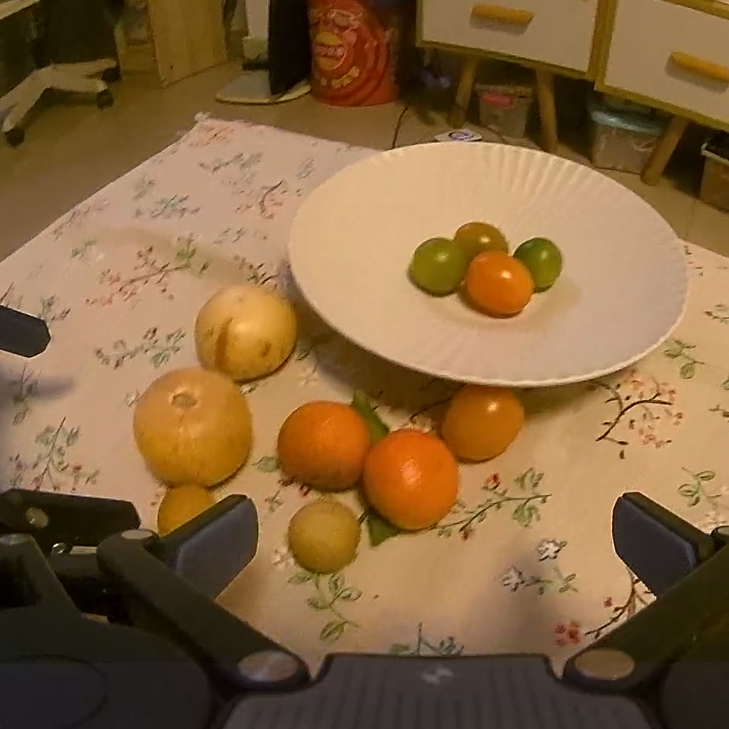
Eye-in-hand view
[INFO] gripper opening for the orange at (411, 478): 3.5cm
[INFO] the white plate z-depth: 28.5cm
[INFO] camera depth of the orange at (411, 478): 20.5cm
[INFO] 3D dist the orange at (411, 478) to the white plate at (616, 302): 15.0cm
